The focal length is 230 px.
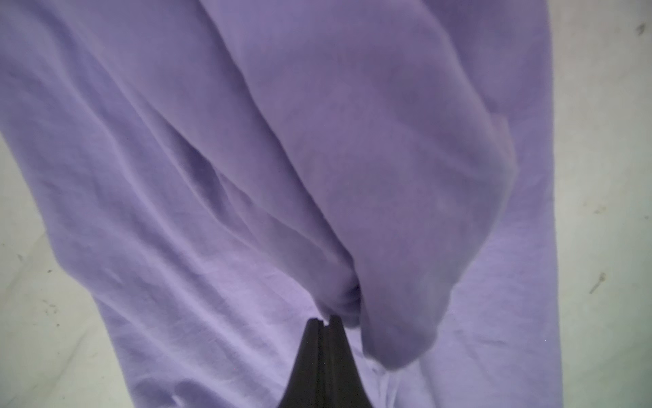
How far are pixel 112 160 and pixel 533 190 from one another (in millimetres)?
203

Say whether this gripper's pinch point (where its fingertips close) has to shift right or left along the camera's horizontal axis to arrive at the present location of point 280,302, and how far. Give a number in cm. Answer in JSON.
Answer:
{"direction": "left", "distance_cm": 2.3}

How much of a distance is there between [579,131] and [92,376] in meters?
0.306

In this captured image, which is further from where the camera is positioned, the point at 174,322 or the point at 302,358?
the point at 174,322

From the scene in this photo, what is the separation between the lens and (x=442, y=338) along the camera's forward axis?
125 millimetres

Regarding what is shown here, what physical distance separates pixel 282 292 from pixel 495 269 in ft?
0.366

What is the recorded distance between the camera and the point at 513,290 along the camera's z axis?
119 mm

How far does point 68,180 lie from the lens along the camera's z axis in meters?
0.109

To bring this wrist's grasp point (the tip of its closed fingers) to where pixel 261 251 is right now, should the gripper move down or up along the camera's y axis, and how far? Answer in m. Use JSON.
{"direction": "up", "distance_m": 0.028}

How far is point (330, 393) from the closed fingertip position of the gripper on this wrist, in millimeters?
31

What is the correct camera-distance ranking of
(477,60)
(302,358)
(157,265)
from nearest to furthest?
(302,358) < (477,60) < (157,265)

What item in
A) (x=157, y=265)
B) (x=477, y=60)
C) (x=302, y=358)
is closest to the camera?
(x=302, y=358)

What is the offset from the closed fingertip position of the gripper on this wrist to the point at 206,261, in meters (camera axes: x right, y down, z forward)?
(-0.062, -0.021, 0.026)

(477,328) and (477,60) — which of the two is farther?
(477,328)

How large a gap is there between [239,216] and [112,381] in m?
0.147

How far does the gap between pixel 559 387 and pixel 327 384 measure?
0.154 m

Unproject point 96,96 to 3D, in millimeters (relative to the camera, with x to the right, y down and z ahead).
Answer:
(-101, -44, 102)

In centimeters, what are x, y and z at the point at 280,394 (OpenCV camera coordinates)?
(-2.6, 10.9, 13.9)

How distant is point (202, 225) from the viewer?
118mm

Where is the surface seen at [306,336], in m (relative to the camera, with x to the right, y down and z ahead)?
(-0.006, 0.045, 0.082)

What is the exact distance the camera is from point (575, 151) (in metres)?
0.106

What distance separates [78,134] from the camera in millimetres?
107

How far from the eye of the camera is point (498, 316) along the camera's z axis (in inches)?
4.74

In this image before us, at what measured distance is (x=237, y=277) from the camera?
123mm

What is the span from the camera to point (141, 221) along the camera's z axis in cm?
11.5

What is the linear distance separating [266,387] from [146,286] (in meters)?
0.088

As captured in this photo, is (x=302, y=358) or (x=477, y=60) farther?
(x=477, y=60)
